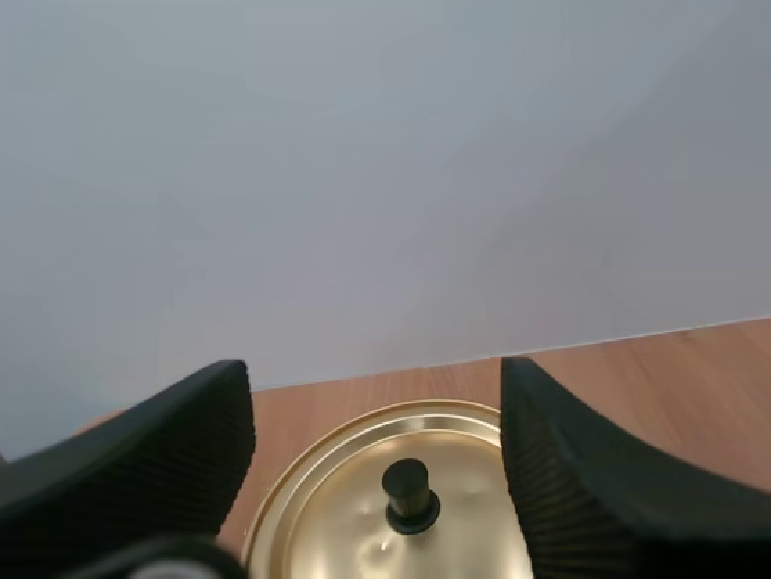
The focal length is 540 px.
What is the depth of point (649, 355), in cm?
45.3
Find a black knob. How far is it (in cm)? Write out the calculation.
Pixel: (413, 510)
Opposite edges: (396, 461), (420, 531)
Apparent size = sqrt((420 - 396)^2 + (531 - 461)^2) = 74 px
True size: about 3.3 cm
Distance from the camera = focal length * true size / apparent size = 540 * 3.3 / 74 = 24.1 cm
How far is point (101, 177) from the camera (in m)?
0.40
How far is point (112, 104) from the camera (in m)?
0.37
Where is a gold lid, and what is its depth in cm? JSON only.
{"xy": [320, 527], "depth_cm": 27.2}
